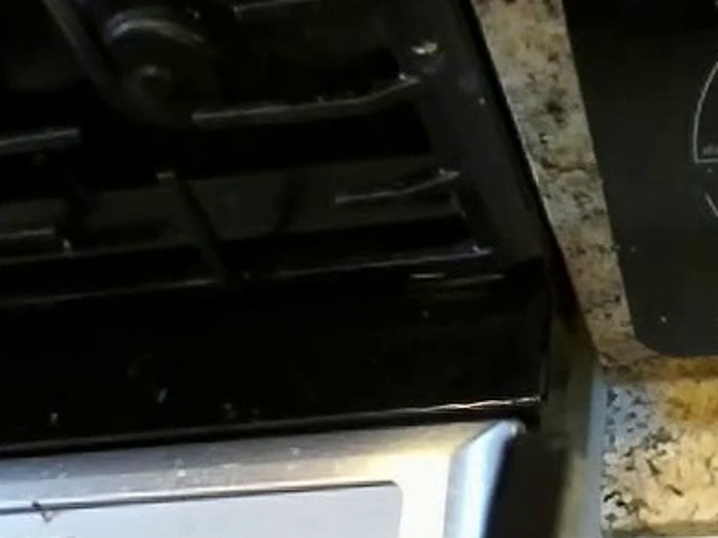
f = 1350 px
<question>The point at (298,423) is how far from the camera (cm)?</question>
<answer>70.7 cm.</answer>
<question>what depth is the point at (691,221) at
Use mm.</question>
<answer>607 mm.</answer>
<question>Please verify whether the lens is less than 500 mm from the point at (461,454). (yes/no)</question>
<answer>No.</answer>
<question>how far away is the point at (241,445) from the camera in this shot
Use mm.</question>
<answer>711 mm.</answer>
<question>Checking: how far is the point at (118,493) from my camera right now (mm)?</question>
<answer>716 mm.</answer>
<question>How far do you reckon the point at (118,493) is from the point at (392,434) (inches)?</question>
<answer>5.6 in.</answer>
